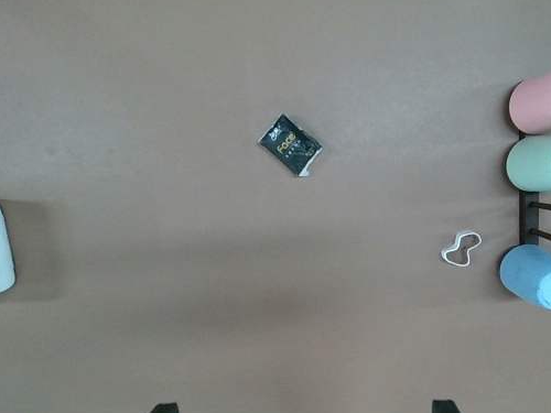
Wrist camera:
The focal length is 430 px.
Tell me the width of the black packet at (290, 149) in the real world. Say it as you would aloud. eight centimetres
